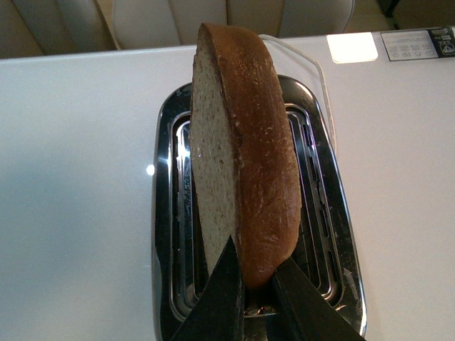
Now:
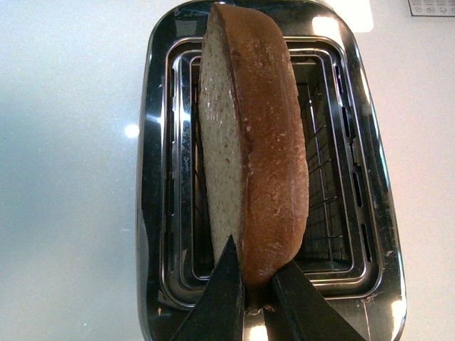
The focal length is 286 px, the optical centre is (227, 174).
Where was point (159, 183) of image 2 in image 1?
[168, 226]
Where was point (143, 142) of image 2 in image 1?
[156, 194]
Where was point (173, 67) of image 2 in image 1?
[177, 134]
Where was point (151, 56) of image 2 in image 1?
[160, 128]
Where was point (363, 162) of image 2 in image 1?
[326, 201]
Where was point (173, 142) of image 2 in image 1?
[178, 193]
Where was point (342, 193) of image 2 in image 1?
[310, 226]
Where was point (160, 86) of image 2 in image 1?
[167, 151]
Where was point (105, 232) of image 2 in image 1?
[128, 267]
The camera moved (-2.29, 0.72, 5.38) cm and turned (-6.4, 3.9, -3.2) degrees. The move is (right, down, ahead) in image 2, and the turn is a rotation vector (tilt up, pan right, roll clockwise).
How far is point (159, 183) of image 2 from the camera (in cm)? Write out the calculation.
In image 1: (168, 226)
Lens distortion: small
With the camera's turn undone = (168, 226) rotated by (6.4, -3.9, 3.2) degrees = (146, 190)
Parallax in x = 146 − 159 = -13 px
Pixels from centre = 146 − 227 = -81 px
Depth = (focal length × move right − pixels from centre × move ahead) / parallax = (286 × (-2.29) − (-81) × 5.38) / (-13) = (-654.94 − (-435.78)) / (-13) = -219.16 / (-13) = 16.9 cm
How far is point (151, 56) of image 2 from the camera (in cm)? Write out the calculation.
In image 1: (160, 128)
Lens distortion: small
With the camera's turn undone = (160, 128) rotated by (6.4, -3.9, 3.2) degrees = (141, 89)
Parallax in y = 89 − 56 = 33 px
Pixels from centre = 89 − 174 = -85 px
Depth = (focal length × move down − pixels from centre × move ahead) / parallax = (286 × 0.72 − (-85) × 5.38) / 33 = (205.92 − (-457.3)) / 33 = 663.22 / 33 = 20.1 cm
